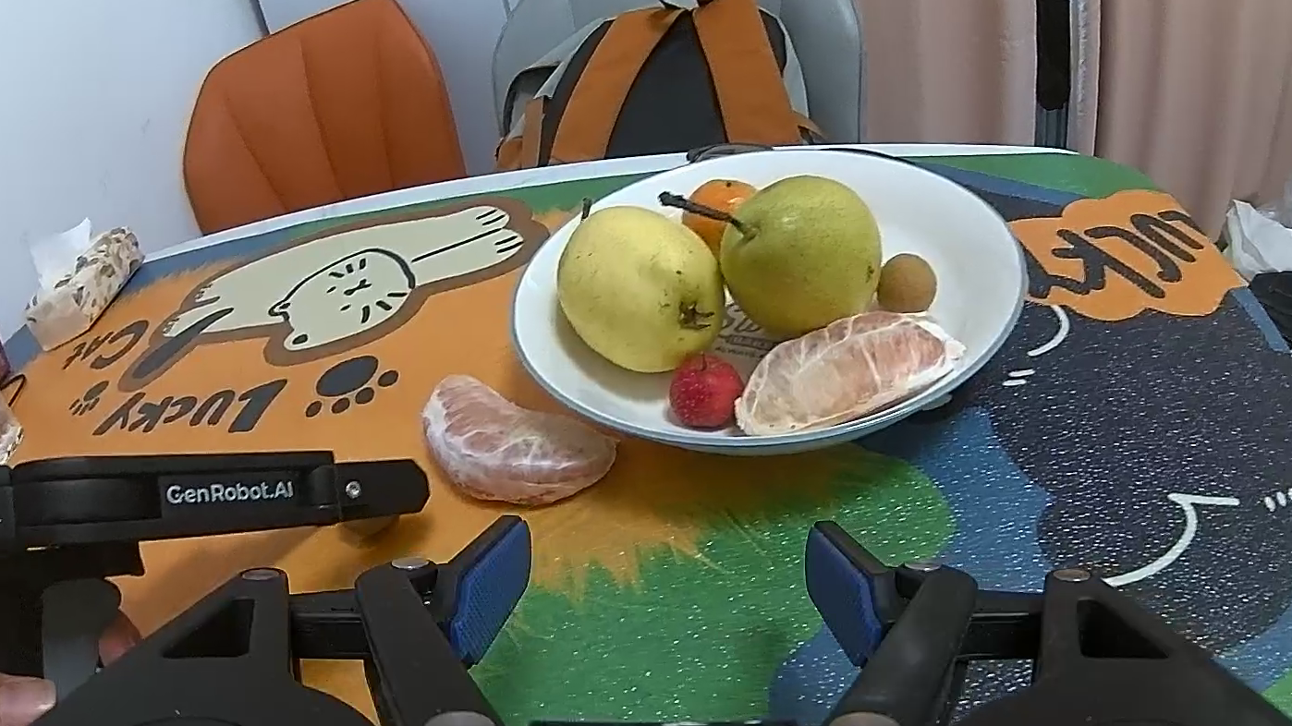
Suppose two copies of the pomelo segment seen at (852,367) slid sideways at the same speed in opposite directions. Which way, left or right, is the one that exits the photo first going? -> right
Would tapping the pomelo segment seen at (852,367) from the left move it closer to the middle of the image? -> no
